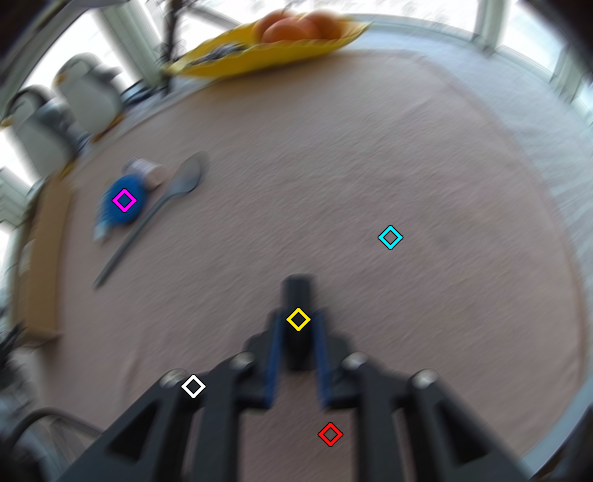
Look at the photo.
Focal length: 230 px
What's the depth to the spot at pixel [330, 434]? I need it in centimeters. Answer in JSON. {"answer_cm": 10.2}
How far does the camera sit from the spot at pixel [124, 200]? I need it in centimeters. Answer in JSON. {"answer_cm": 16.6}
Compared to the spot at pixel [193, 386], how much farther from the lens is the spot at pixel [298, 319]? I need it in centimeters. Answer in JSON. {"answer_cm": 4.9}
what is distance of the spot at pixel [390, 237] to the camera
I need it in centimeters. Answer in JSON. {"answer_cm": 13.5}
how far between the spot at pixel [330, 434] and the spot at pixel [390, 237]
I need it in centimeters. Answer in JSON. {"answer_cm": 12.6}
